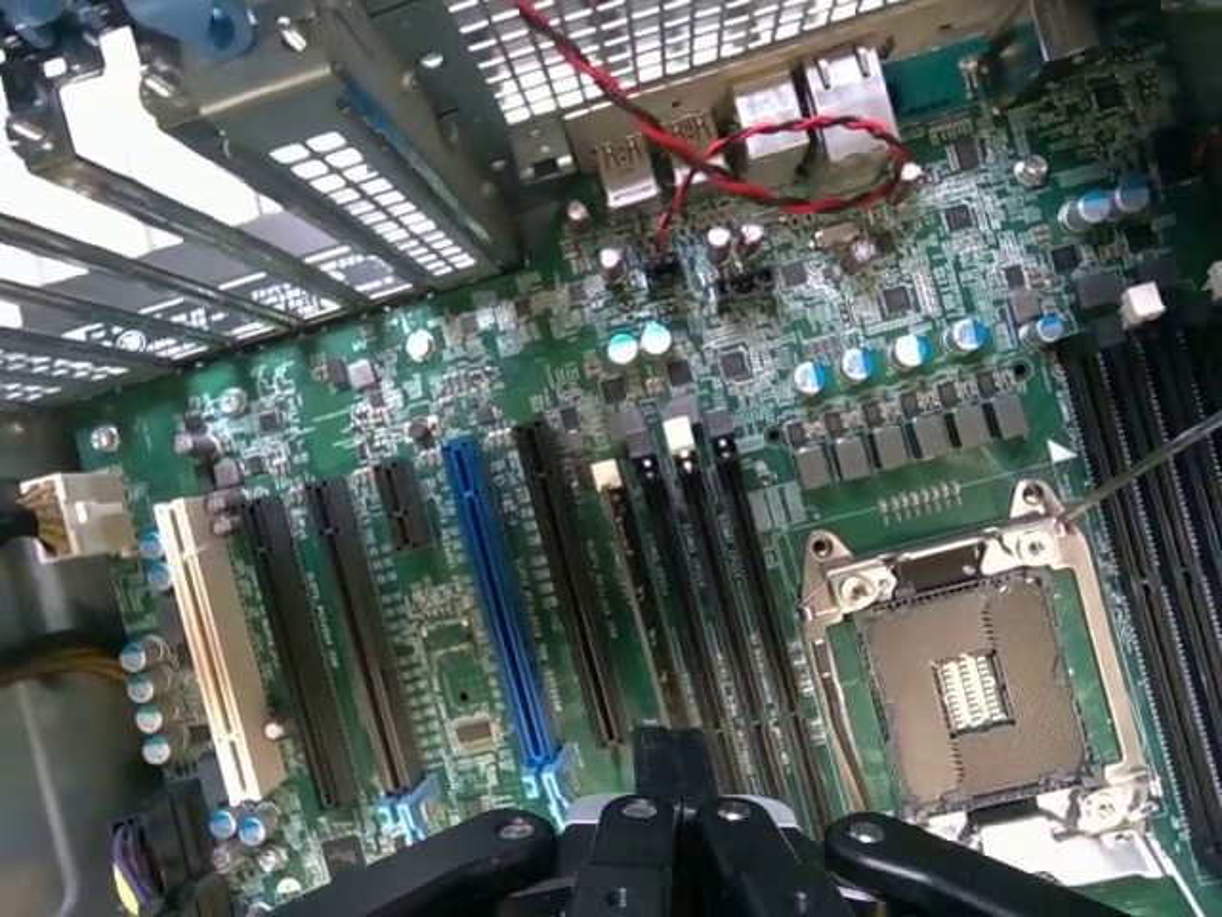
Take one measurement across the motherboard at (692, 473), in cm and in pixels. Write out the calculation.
Real size ≈ 27.6 cm
Edges: (123, 477), (1112, 471)
Size in pixels = √((1112 − 123)² + (477 − 471)²) = 989 px
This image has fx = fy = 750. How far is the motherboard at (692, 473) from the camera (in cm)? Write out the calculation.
Depth = focal length × real size / size in pixels = 750 × 27.6 / 989 = 20.9 cm
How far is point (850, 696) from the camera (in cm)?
20.3
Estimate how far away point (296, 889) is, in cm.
21.9
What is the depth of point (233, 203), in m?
0.134
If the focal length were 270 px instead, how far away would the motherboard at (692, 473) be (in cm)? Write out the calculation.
Depth = focal length × real size / size in pixels = 270 × 27.6 / 989 = 7.5 cm
